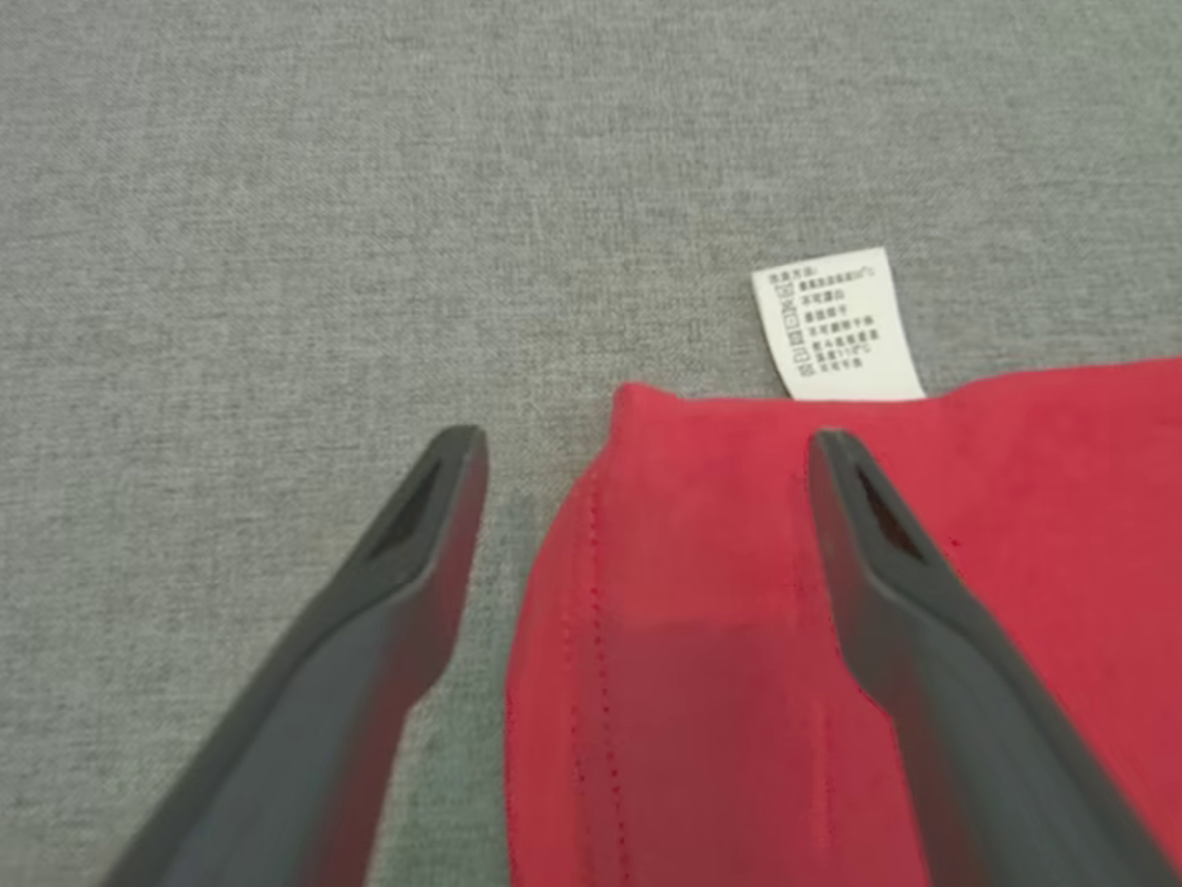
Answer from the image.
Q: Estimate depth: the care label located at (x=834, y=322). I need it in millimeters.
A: Estimated at 148 millimeters.
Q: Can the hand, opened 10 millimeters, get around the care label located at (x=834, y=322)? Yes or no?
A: No
